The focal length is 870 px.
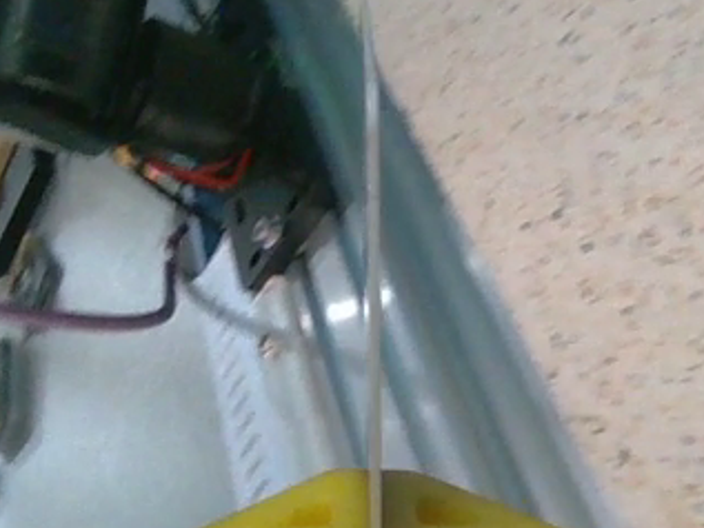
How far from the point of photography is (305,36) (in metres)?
0.428

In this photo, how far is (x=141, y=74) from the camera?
0.381 meters

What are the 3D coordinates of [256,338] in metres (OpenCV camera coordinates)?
(-0.043, 0.033, 0.399)

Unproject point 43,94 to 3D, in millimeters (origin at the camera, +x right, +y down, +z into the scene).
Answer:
(-128, -70, 356)

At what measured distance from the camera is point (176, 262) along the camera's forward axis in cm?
49.5

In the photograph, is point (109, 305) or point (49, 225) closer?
point (109, 305)

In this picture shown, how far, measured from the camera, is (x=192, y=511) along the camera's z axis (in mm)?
421

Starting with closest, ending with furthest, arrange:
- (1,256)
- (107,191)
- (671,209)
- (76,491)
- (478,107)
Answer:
(671,209), (478,107), (76,491), (107,191), (1,256)

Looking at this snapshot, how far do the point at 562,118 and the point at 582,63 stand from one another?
1.8 centimetres

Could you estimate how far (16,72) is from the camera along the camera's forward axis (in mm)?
340

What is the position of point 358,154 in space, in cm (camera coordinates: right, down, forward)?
(0.3, -4.6, 36.2)

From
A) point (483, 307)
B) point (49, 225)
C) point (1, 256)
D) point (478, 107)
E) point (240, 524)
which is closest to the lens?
point (240, 524)

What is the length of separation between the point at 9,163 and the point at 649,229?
74.5cm

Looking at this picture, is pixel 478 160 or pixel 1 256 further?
pixel 1 256

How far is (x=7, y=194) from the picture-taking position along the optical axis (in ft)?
2.713

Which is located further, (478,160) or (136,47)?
(136,47)

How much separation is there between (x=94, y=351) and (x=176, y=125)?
252mm

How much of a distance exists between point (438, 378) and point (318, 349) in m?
0.078

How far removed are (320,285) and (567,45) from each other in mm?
148

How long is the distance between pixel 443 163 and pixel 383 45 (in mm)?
79

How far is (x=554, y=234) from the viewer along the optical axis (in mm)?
260

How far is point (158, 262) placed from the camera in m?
0.527

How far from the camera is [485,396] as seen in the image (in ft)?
0.892
